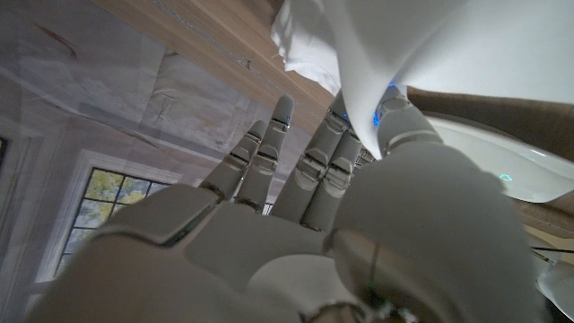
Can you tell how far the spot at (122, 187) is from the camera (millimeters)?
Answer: 473 mm
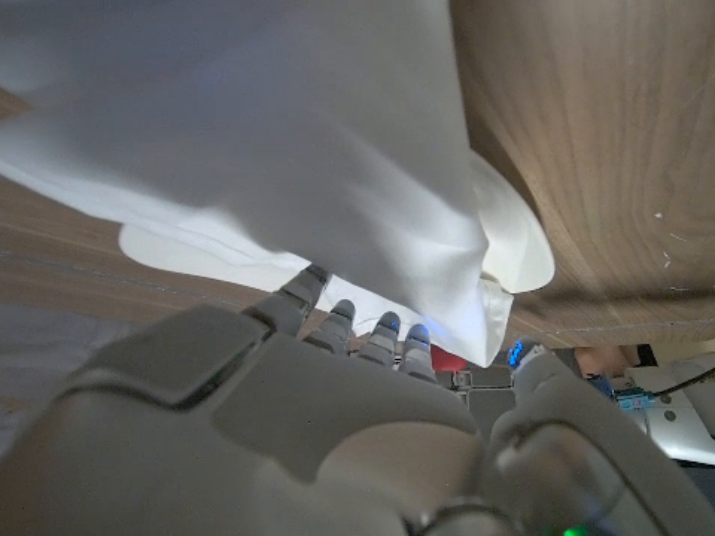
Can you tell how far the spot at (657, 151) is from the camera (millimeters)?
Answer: 129 mm
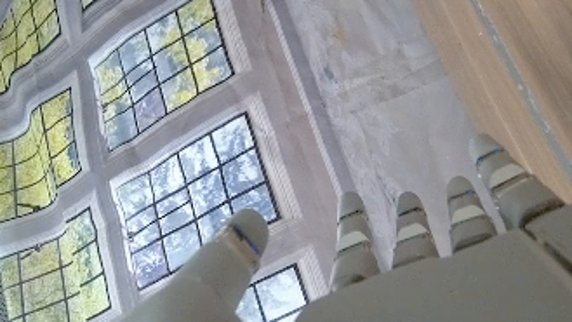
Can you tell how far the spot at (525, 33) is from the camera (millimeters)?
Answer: 208 mm
